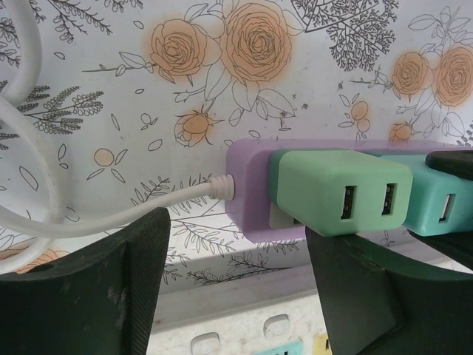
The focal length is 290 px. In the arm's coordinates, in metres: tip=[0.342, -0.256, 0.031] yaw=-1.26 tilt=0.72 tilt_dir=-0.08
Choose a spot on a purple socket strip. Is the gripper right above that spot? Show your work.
Purple socket strip: pixel (250, 194)
Going straight down, the gripper lands at: (236, 214)
Offset right in the picture ≈ 0.002 m
Offset up in the picture ≈ 0.014 m
Picture right, in the arm's axes = (cos(yaw), sin(yaw)) = (cos(-1.26), sin(-1.26)) = (0.306, -0.952)
Picture up, in the arm's axes = (-sin(yaw), cos(yaw)) = (0.952, 0.306)
Move = offset right × picture right + offset up × picture up = 0.002 × (0.306, -0.952) + 0.014 × (0.952, 0.306) = (0.014, 0.002) m
Goal = tip + move = (0.342, -0.256) + (0.014, 0.002) = (0.356, -0.254) m
Length of the move = √(0.014² + 0.002²) = 0.014 m
Lined up (within 0.02 m)? 0.014 < 0.02, so yes
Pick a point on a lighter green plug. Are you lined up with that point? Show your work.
Lighter green plug: pixel (341, 191)
Going straight down, the gripper lands at: (236, 214)
Offset right in the picture ≈ 0.019 m
Offset up in the picture ≈ 0.026 m
Picture right, in the arm's axes = (cos(yaw), sin(yaw)) = (cos(-1.26), sin(-1.26)) = (0.306, -0.952)
Picture up, in the arm's axes = (-sin(yaw), cos(yaw)) = (0.952, 0.306)
Move = offset right × picture right + offset up × picture up = 0.019 × (0.306, -0.952) + 0.026 × (0.952, 0.306) = (0.031, -0.010) m
Goal = tip + move = (0.342, -0.256) + (0.031, -0.010) = (0.373, -0.266) m
Length of the move = √(0.031² + (-0.010)²) = 0.033 m
Lined up (within 0.02 m)? 0.033 ≥ 0.02, so no
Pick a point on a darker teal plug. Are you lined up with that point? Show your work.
Darker teal plug: pixel (437, 208)
Going straight down, the gripper lands at: (236, 214)
Offset right in the picture ≈ 0.063 m
Offset up in the picture ≈ 0.014 m
Picture right, in the arm's axes = (cos(yaw), sin(yaw)) = (cos(-1.26), sin(-1.26)) = (0.306, -0.952)
Picture up, in the arm's axes = (-sin(yaw), cos(yaw)) = (0.952, 0.306)
Move = offset right × picture right + offset up × picture up = 0.063 × (0.306, -0.952) + 0.014 × (0.952, 0.306) = (0.033, -0.056) m
Goal = tip + move = (0.342, -0.256) + (0.033, -0.056) = (0.375, -0.312) m
Length of the move = √(0.033² + (-0.056)²) = 0.065 m
Lined up (within 0.02 m)? 0.065 ≥ 0.02, so no
